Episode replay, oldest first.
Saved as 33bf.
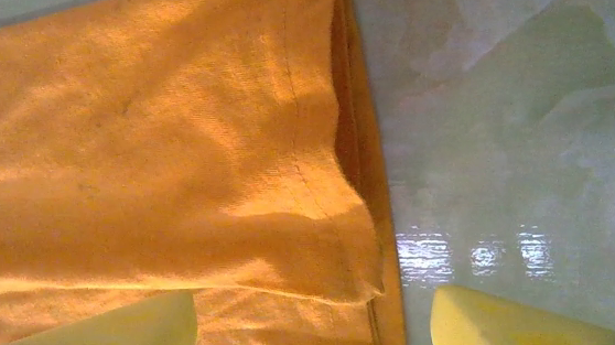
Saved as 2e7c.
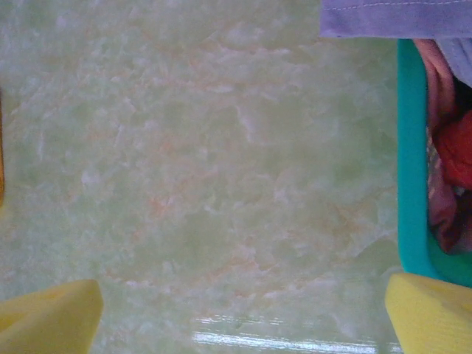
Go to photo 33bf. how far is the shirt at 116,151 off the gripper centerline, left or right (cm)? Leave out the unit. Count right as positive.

-7.3

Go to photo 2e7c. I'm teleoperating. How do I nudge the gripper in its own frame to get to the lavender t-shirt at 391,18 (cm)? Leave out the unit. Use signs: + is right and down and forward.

+6.6, -8.3, +7.4

